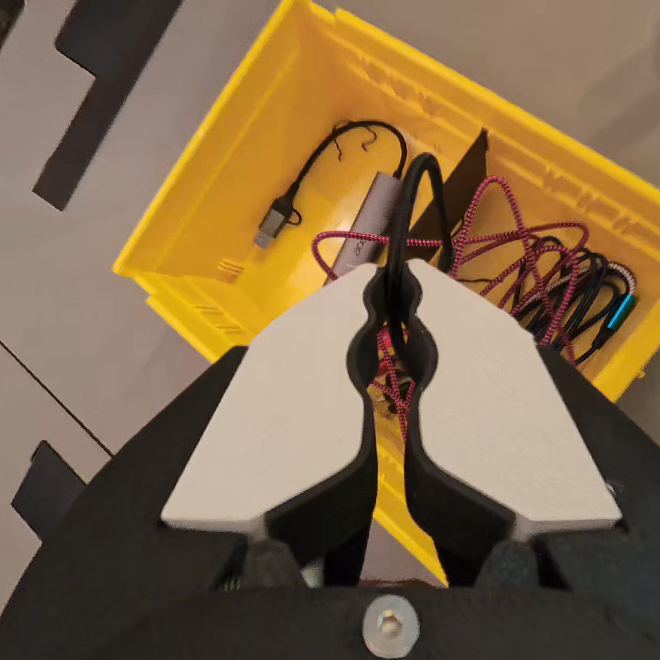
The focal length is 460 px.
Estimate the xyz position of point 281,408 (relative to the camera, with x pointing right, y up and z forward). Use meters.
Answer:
(-0.008, -0.013, 0.083)

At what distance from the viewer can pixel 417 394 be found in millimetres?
83

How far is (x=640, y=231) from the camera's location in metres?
0.23

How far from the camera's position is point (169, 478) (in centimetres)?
7.4

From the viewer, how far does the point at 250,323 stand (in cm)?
35.7

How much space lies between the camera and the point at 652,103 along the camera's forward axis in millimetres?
279

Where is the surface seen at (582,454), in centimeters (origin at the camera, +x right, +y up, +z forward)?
(4.0, -1.9, 6.8)

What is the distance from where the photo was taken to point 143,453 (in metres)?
0.08

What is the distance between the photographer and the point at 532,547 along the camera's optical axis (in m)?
0.06

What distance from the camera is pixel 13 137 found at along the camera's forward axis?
518 mm

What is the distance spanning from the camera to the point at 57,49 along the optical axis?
1.635 ft

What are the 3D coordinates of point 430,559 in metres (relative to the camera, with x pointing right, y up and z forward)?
(0.053, -0.116, 0.237)
